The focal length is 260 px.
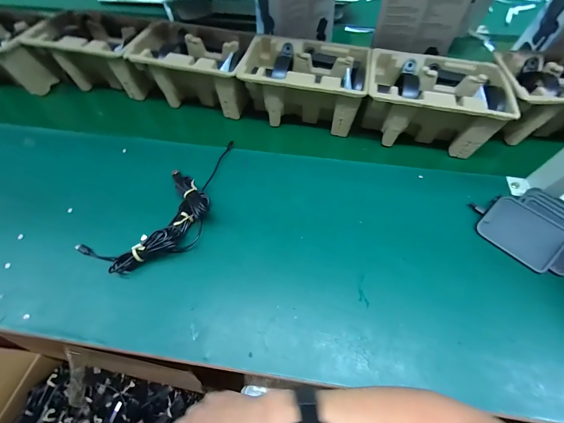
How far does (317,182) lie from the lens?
443mm

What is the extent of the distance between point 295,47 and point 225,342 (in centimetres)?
51.9

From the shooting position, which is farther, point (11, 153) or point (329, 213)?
point (11, 153)

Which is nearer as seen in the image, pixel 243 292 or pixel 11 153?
pixel 243 292

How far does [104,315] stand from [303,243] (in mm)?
288

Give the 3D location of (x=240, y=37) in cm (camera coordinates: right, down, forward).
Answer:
(-8.6, -35.8, 53.9)

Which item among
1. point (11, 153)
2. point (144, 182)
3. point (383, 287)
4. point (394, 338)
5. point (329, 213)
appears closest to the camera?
point (394, 338)

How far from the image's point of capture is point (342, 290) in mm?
357

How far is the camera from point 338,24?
2.404 feet

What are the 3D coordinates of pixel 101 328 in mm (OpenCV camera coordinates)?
(-238, 154, 346)

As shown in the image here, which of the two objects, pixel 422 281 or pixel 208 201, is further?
pixel 208 201

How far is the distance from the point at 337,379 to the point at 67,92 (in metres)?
0.806

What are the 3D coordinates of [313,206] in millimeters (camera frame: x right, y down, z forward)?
(52, -7, 424)

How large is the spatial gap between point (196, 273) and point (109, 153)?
0.399 meters

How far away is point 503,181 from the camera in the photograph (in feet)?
1.467

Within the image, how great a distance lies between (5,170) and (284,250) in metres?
0.556

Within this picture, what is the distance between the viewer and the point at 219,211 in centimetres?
41.7

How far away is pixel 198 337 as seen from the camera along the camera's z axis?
34.1 centimetres

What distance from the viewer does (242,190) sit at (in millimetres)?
431

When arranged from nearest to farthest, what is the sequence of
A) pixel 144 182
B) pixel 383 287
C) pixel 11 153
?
pixel 383 287 → pixel 11 153 → pixel 144 182

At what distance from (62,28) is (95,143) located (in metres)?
0.239

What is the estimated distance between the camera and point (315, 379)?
0.302 m

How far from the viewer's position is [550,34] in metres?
0.537
